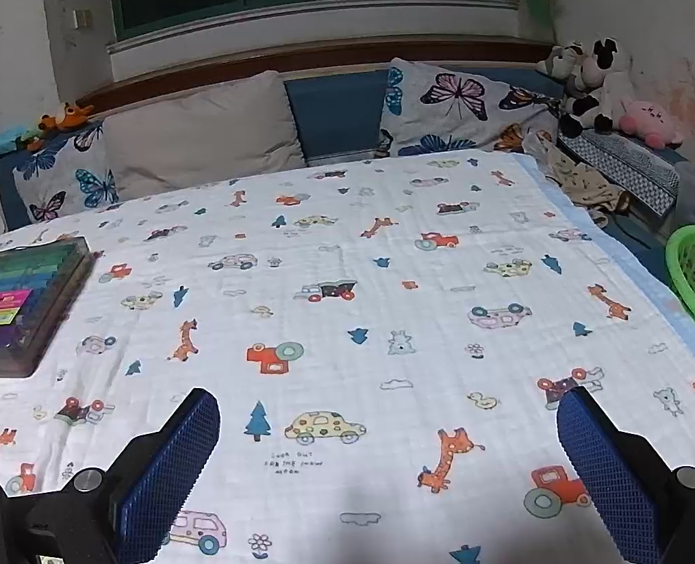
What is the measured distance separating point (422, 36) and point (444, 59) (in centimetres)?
27.3

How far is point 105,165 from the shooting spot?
116.2 centimetres

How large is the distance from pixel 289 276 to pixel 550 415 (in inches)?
10.53

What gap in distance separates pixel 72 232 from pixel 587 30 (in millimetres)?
1776

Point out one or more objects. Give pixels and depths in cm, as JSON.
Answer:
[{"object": "blanket", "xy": [318, 328], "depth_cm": 34.3}]

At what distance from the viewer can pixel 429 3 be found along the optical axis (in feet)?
5.54

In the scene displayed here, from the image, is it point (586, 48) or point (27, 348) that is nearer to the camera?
point (27, 348)

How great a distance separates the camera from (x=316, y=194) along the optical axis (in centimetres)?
56.1

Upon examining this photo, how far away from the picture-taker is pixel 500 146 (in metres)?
1.18

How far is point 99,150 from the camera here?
1.15 m

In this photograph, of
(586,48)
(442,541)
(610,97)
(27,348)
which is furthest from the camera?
(586,48)

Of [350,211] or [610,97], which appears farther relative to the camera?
[610,97]

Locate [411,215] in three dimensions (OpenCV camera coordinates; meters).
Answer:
(0.074, -0.078, 0.486)

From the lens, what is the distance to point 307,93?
1243mm

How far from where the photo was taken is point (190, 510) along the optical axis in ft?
0.72

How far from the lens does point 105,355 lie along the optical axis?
341 mm

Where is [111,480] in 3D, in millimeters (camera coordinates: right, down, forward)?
(-48, 40, 68)

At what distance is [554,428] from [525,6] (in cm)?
215.5
